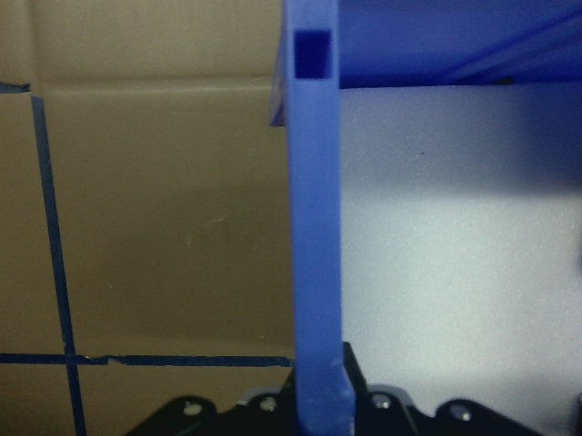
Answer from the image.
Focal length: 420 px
1. Tell me the distance from the camera to the surface at (262, 141).
A) 17.6 cm
B) 33.3 cm
B
2. How far is the surface at (140, 270) from where the picture was taken?
A) 35.9 cm
B) 77.3 cm
C) 166.4 cm
A
3. please estimate depth for the surface at (99, 298)
A) 36.5 cm
B) 61.5 cm
A
4. What depth does the camera see the surface at (278, 319) at?
A) 58.7 cm
B) 95.9 cm
C) 35.9 cm
C
5. The surface at (113, 252) or the surface at (306, 412): which one is nearer the camera?
A) the surface at (306, 412)
B) the surface at (113, 252)
A
